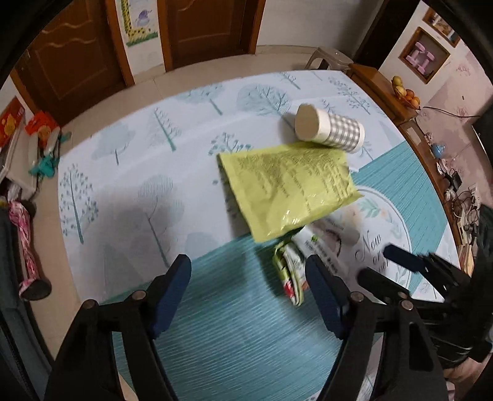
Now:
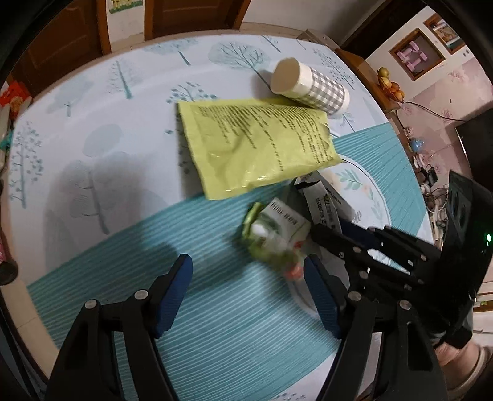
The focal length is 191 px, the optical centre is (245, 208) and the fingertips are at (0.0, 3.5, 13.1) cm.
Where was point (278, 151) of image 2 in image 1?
[306, 196]
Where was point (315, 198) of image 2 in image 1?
[338, 231]
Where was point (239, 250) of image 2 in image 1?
[276, 279]
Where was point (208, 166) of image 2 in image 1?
[252, 214]
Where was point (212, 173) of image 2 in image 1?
[256, 220]
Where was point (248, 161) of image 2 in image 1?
[283, 208]
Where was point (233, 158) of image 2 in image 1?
[271, 206]
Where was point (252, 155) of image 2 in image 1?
[286, 202]
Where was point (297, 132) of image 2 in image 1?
[321, 176]
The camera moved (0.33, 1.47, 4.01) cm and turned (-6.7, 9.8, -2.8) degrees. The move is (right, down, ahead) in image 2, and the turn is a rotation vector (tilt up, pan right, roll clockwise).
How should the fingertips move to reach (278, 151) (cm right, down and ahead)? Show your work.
In image 1: (306, 196)
Lens distortion: too large to triangulate
Depth ≈ 14.9 cm
Right of the camera ≈ 2.7 cm
Down from the camera ≈ -4.7 cm
From the fingertips = (right, down, depth) − fingertips = (2.7, -4.7, 14.9) − (0.0, 3.5, 13.1) = (2.7, -8.2, 1.8) cm
Between the fingers? no
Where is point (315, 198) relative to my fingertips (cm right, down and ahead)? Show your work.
In image 1: (338, 231)
Lens distortion: too large to triangulate
Depth ≈ 16.3 cm
Right of the camera ≈ 6.3 cm
Down from the camera ≈ -0.9 cm
From the fingertips = (right, down, depth) − fingertips = (6.3, -0.9, 16.3) − (0.0, 3.5, 13.1) = (6.3, -4.4, 3.2) cm
Between the fingers? no
